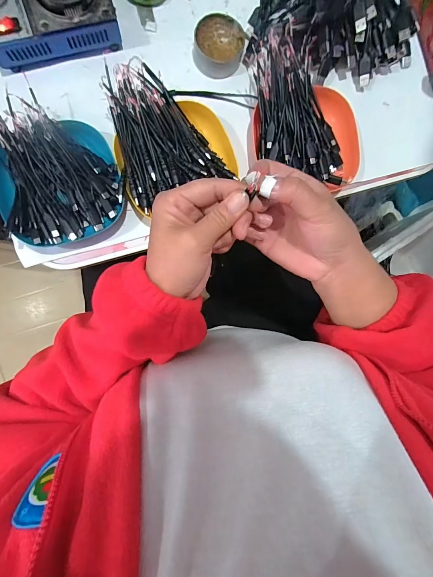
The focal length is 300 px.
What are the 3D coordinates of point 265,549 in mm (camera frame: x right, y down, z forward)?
(26, 137, 157)

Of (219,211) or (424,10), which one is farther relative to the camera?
(424,10)

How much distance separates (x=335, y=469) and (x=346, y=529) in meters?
0.032

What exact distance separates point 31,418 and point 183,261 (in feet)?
0.638

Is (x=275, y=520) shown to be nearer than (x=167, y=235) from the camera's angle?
Yes

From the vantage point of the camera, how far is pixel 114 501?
6.72 inches

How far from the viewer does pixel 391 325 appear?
11.23 inches

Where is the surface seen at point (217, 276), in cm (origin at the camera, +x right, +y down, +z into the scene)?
(0.2, -1.8, 46.1)

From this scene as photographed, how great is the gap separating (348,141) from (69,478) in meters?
0.459

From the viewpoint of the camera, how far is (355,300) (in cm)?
28.5

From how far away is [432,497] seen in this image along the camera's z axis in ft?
0.549

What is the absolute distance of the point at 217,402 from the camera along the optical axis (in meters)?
0.233

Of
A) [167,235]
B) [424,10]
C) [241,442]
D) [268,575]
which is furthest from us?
[424,10]

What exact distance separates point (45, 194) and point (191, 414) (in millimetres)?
298

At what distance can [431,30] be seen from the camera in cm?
69.7

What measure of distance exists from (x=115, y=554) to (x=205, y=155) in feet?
1.211

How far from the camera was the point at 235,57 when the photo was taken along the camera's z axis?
1.295 ft

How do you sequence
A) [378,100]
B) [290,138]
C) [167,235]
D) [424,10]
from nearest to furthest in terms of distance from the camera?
[167,235], [290,138], [378,100], [424,10]

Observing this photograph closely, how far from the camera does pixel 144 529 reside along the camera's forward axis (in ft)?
0.539

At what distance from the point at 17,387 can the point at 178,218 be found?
21.6 cm

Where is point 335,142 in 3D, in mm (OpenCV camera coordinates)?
(159, -195, 399)

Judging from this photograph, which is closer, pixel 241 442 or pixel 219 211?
pixel 241 442

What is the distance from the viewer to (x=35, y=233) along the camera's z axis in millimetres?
343
